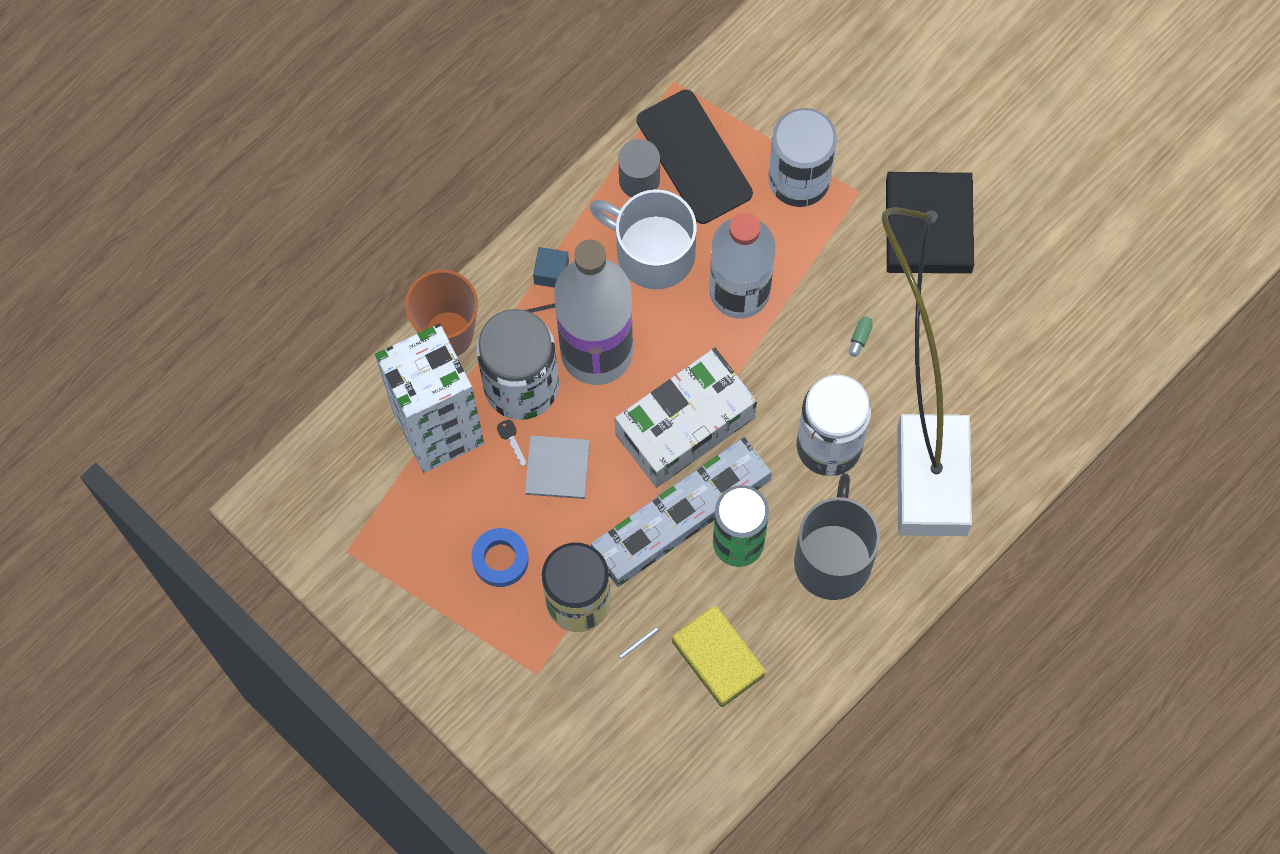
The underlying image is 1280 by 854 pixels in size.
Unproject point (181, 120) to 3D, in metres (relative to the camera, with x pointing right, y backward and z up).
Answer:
(-0.621, -3.932, 0.415)

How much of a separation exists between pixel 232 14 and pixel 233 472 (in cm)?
65.0

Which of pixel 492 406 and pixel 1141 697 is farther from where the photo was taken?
pixel 1141 697

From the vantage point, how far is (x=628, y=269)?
3024 millimetres

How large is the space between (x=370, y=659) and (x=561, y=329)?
0.389 m

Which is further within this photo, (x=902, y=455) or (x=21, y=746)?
(x=21, y=746)

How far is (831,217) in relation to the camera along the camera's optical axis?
307.0 cm

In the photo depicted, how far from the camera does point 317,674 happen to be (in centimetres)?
372.1

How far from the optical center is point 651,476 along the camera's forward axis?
9.743ft

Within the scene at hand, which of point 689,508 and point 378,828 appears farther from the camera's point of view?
point 378,828

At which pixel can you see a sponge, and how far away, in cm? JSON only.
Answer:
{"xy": [718, 656], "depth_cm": 291.5}

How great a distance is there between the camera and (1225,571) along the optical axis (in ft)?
12.303

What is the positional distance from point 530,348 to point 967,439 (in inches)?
17.95

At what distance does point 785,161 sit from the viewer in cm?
296.2

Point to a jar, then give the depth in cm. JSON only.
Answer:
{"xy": [833, 425], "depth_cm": 285.1}

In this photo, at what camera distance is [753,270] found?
2906 millimetres

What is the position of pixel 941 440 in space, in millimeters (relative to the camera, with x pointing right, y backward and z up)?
(303, -2914, -14)

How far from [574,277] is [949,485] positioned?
0.447 metres

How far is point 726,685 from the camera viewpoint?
2.907m
